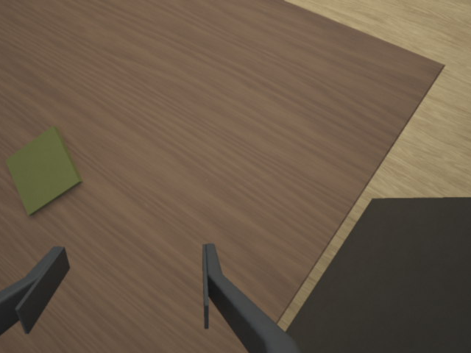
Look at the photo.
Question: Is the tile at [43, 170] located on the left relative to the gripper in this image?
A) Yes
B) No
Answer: A)

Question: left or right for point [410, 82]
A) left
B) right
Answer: B)

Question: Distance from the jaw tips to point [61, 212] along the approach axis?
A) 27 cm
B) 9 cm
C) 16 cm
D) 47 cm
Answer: C)

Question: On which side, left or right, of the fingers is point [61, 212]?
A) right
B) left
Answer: B)

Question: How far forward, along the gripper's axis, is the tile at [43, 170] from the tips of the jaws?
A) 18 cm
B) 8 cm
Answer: A)

